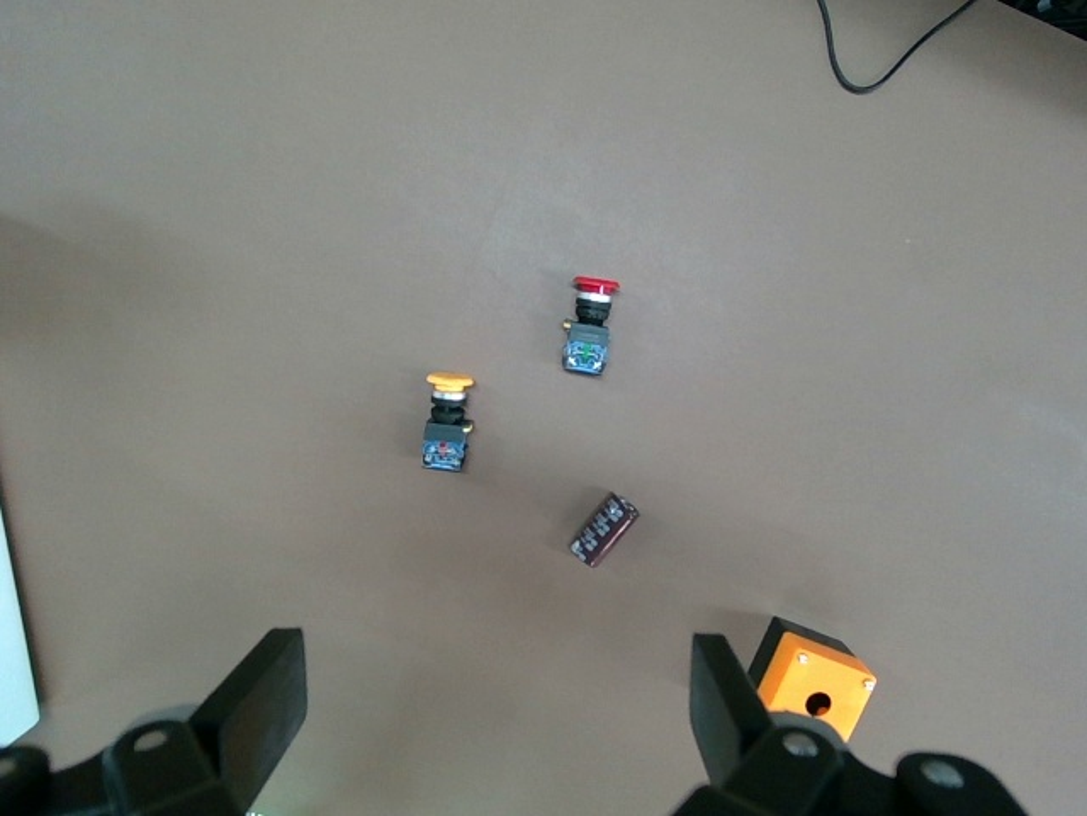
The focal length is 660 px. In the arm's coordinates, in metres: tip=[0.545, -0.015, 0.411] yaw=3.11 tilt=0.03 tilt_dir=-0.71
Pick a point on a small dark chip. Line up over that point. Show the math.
Small dark chip: at (617, 514)
Where the gripper would land: (542, 433)
Gap right in the picture ≈ 0.063 m
Gap up in the picture ≈ -0.066 m
Picture right, in the arm's axes = (cos(yaw), sin(yaw)) = (cos(3.11), sin(3.11)) = (-1.000, 0.032)
Picture up, in the arm's axes = (-sin(yaw), cos(yaw)) = (-0.032, -1.000)
Move = gap right × picture right + gap up × picture up = 0.063 × (-1.000, 0.032) + (-0.066) × (-0.032, -1.000) = (-0.061, 0.068) m
Target = tip + move = (0.545, -0.015) + (-0.061, 0.068) = (0.484, 0.053) m
Length of the move = √((-0.061)² + 0.068²) = 0.091 m
Lined up to begin with (within 0.02 m)? 0.091 ≥ 0.02, so no
